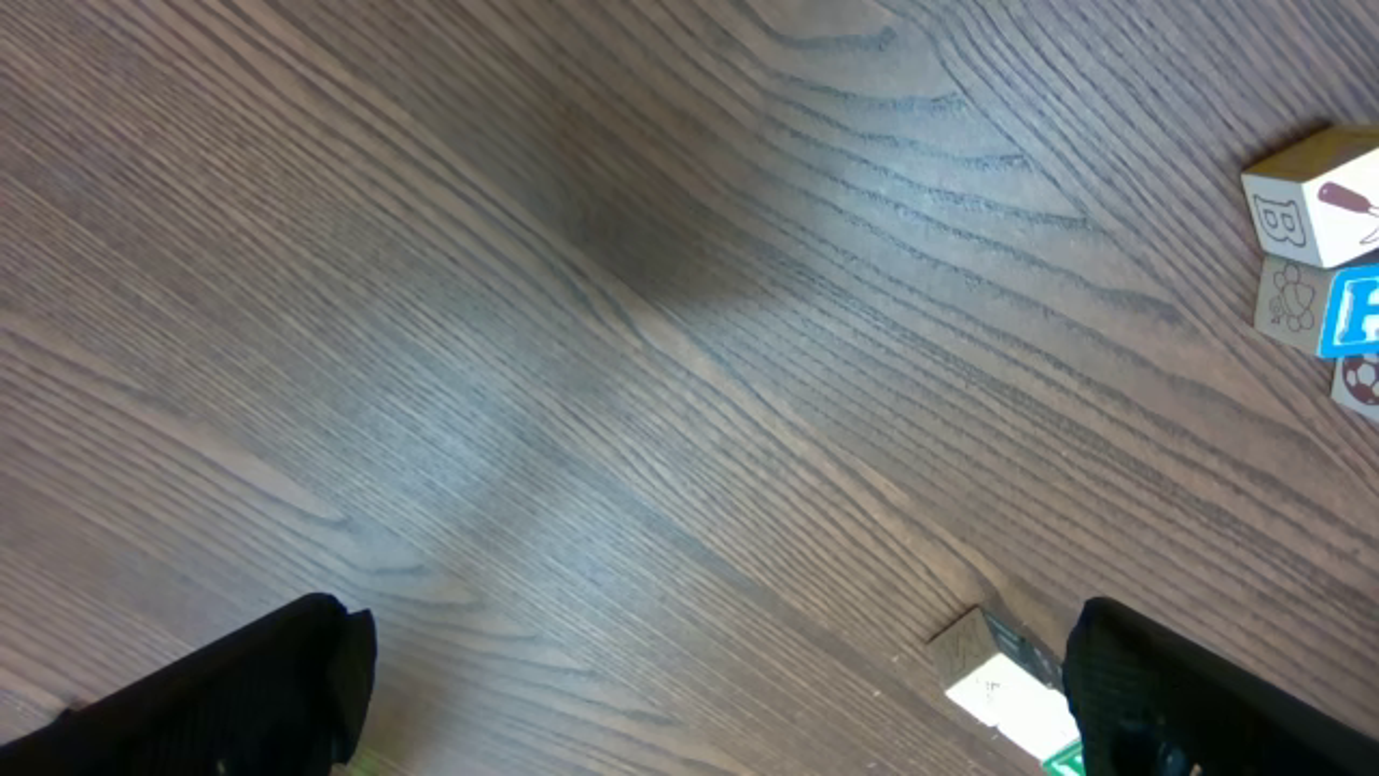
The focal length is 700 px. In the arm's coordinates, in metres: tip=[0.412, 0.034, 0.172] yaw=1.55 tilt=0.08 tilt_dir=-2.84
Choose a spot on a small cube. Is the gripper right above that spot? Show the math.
Small cube: pixel (1315, 184)
Spot straight below the gripper: (702, 301)
Gap right in the picture ≈ 0.181 m
Gap up in the picture ≈ 0.050 m
Picture right, in the arm's axes = (cos(yaw), sin(yaw)) = (cos(1.55), sin(1.55)) = (0.021, 1.000)
Picture up, in the arm's axes = (-sin(yaw), cos(yaw)) = (-1.000, 0.021)
Move = gap right · picture right + gap up · picture up = 0.181 · (0.021, 1.000) + 0.050 · (-1.000, 0.021) = (-0.046, 0.182) m
New position = tip + move = (0.412, 0.034) + (-0.046, 0.182) = (0.366, 0.216) m
Distance to move = √((-0.046)² + 0.182²) = 0.188 m
Lined up (within 0.02 m)? 0.188 ≥ 0.02, so no
